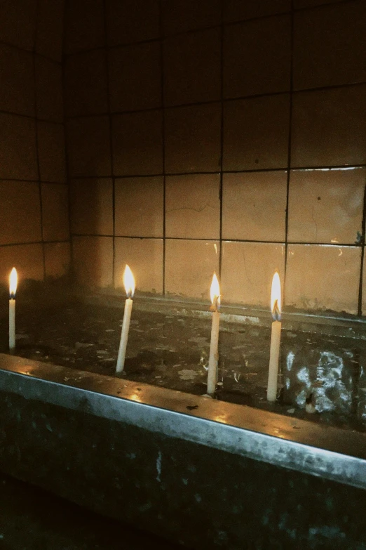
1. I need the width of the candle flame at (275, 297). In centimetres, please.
1.2 centimetres
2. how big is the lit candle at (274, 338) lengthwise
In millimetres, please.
160 millimetres
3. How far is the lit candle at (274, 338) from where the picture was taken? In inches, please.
26.2 inches
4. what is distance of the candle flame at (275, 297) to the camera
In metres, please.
0.680 metres
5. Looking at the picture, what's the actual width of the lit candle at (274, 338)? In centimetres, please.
1.0 centimetres
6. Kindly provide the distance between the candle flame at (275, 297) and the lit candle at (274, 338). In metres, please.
0.053 metres
